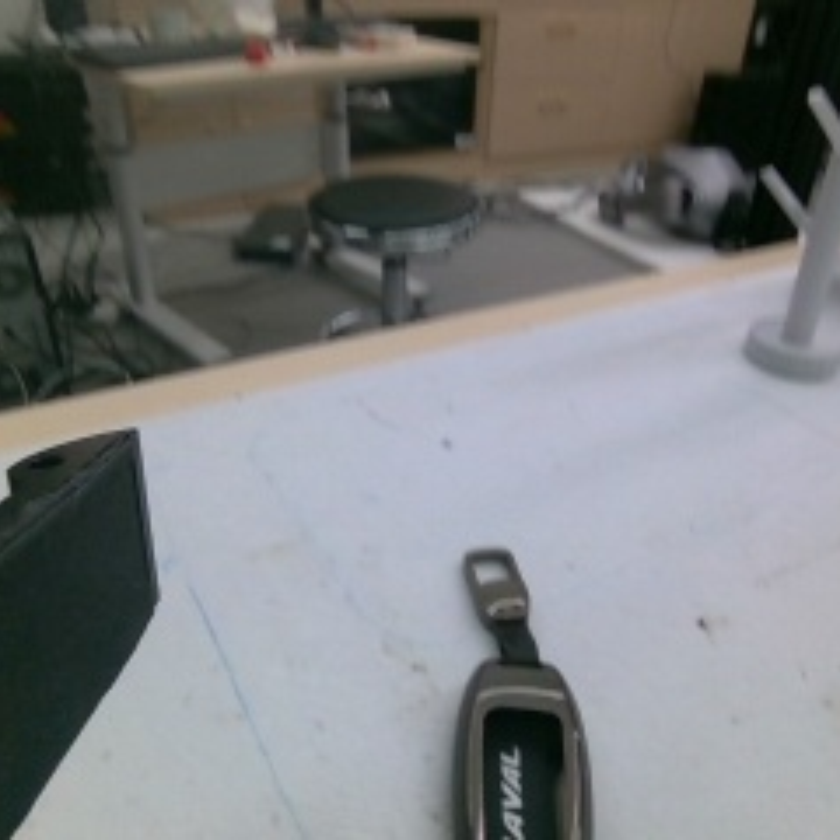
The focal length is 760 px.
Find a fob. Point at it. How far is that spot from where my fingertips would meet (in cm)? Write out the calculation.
Where the fingertips would meet: pixel (502, 470), depth ≈ 11.4 cm
Fob: pixel (523, 778), depth ≈ 23.1 cm
Forward = object depth − fingertip depth = 23.1 − 11.4 = 11.7 cm
Right of the fingertips ≈ 1.6 cm
Down from the fingertips ≈ 10.2 cm
Straight-line distance = √(forward² + right² + down²) = √(11.7² + 1.6² + 10.2²) = 15.6 cm
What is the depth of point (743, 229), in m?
2.400
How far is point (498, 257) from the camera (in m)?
2.400
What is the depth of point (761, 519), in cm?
35.8
